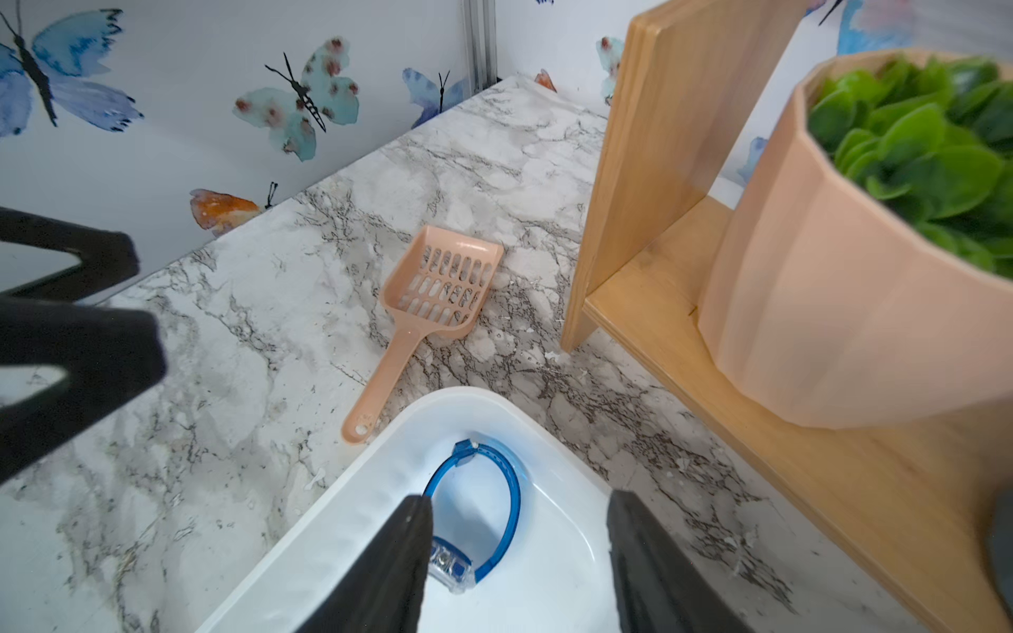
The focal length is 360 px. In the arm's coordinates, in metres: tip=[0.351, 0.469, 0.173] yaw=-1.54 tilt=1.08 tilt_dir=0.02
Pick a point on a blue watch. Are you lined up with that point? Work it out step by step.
Blue watch: at (457, 572)
Going straight down, the gripper lands at: (505, 552)
Offset right in the image ≈ -0.025 m
Offset up in the image ≈ -0.010 m
Image right, in the arm's axes = (cos(yaw), sin(yaw)) = (cos(-1.54), sin(-1.54)) = (0.031, -1.000)
Image up, in the arm's axes = (-sin(yaw), cos(yaw)) = (1.000, 0.031)
Move = offset right * image right + offset up * image up = -0.025 * (0.031, -1.000) + (-0.010) * (1.000, 0.031) = (-0.011, 0.025) m
New position = tip + move = (0.351, 0.469) + (-0.011, 0.025) = (0.340, 0.494) m
Length of the move = sqrt((-0.011)^2 + 0.025^2) = 0.027 m
Lined up (within 0.02 m)? 0.027 >= 0.02, so no
